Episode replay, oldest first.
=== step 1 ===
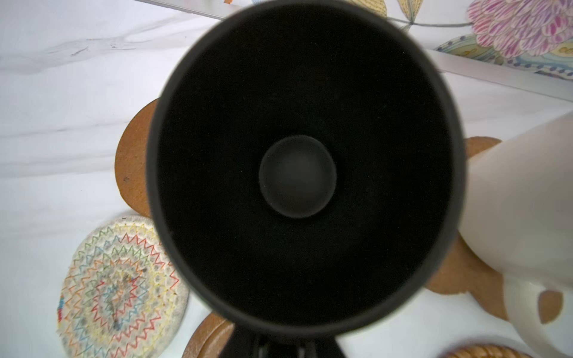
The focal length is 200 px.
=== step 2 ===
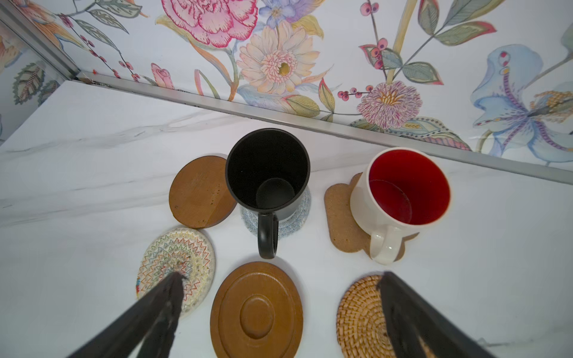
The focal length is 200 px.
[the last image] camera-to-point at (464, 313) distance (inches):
9.0
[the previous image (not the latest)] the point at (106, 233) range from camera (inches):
6.4
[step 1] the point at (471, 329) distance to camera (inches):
5.1
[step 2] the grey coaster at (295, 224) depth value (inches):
11.0
